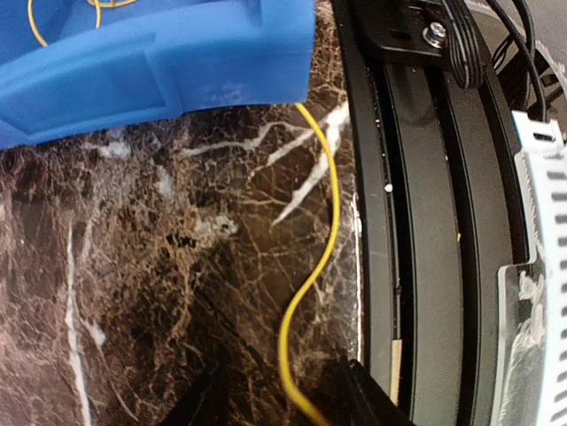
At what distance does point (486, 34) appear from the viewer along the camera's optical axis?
0.126 metres

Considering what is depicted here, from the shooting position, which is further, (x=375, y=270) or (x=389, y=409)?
(x=375, y=270)

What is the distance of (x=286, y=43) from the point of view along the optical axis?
0.211 ft

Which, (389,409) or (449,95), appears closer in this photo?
(389,409)

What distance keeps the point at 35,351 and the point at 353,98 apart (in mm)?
179

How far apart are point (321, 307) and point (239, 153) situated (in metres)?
0.063

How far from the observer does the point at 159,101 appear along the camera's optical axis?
8.6cm

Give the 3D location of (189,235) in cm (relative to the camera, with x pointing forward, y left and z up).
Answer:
(10.7, 3.1, -0.8)

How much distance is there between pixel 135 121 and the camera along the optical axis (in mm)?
94

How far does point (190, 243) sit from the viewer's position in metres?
0.106

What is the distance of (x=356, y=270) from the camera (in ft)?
0.338

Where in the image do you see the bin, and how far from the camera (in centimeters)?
(150, 71), 7.2 centimeters

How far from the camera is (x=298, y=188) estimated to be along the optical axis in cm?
10.9

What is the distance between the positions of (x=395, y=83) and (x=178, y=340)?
135 millimetres

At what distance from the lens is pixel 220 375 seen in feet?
0.274

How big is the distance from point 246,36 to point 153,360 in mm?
108

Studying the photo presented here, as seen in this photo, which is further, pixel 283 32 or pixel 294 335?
pixel 294 335

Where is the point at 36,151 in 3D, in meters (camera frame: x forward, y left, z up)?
(0.118, 0.120, 0.032)
